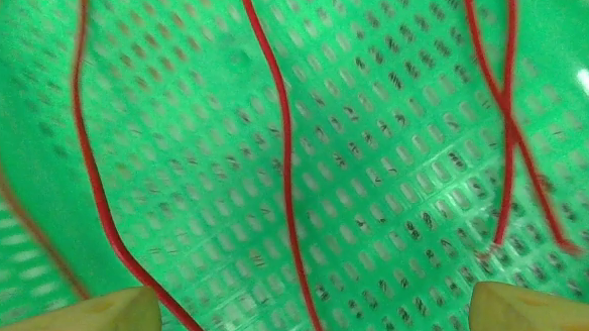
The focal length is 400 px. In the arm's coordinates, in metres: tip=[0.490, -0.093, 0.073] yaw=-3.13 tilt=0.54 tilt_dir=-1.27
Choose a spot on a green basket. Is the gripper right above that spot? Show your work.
Green basket: at (398, 133)
Where the gripper would land: (337, 262)
Error right in the picture ≈ 0.024 m
Error up in the picture ≈ 0.046 m
Picture right, in the arm's axes = (cos(yaw), sin(yaw)) = (cos(-3.13), sin(-3.13)) = (-1.000, -0.012)
Picture up, in the arm's axes = (-sin(yaw), cos(yaw)) = (0.012, -1.000)
Move = error right · picture right + error up · picture up = 0.024 · (-1.000, -0.012) + 0.046 · (0.012, -1.000) = (-0.023, -0.046) m
Goal = tip + move = (0.490, -0.093) + (-0.023, -0.046) = (0.467, -0.139) m
Length of the move = √((-0.023)² + (-0.046)²) = 0.051 m
Lined up (within 0.02 m)? 0.051 ≥ 0.02, so no
